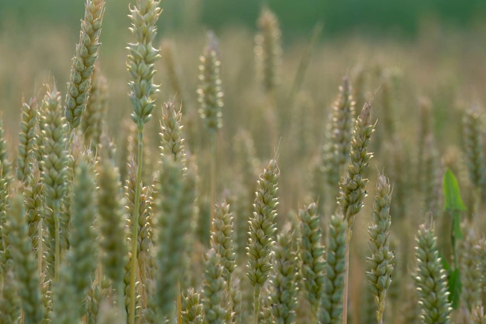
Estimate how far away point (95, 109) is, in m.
1.496
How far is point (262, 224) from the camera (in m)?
1.367
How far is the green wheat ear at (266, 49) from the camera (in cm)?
200.4
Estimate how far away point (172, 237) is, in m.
1.251
